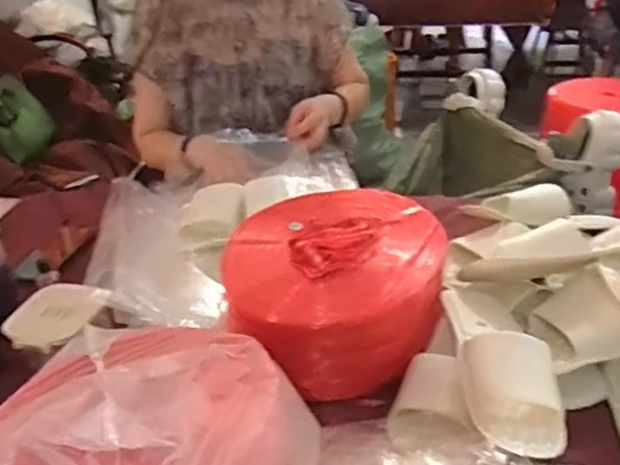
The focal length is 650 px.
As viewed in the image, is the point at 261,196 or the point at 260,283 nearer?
the point at 260,283

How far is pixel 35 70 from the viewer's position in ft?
6.307

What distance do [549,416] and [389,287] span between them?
0.667ft

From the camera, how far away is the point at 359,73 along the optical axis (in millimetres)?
1274

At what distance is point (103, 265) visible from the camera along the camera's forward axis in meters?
0.899

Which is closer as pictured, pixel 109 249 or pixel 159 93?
pixel 109 249

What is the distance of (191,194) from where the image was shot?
41.72 inches

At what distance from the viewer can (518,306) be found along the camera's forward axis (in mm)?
767

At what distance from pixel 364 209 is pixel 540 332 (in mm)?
265

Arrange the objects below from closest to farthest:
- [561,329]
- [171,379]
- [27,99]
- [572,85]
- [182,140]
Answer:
[171,379] → [561,329] → [182,140] → [572,85] → [27,99]

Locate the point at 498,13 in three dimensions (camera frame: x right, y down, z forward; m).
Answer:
(0.736, -0.856, 2.521)

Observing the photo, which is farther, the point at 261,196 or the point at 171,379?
the point at 261,196

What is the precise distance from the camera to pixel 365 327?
71.3 centimetres

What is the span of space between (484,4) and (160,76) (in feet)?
5.527

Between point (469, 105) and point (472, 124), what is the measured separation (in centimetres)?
5.2

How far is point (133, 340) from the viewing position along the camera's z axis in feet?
2.237

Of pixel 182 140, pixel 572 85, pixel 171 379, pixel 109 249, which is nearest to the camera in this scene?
pixel 171 379

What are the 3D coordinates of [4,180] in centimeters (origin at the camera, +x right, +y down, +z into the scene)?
(-78.2, -13.2, 165.4)

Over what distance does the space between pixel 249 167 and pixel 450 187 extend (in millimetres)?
589

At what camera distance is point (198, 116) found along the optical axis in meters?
1.221

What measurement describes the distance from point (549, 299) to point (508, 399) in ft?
0.562

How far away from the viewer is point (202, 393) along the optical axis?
56.9 centimetres

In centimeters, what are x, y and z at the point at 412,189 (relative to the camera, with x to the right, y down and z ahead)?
(23.4, -9.9, 147.7)
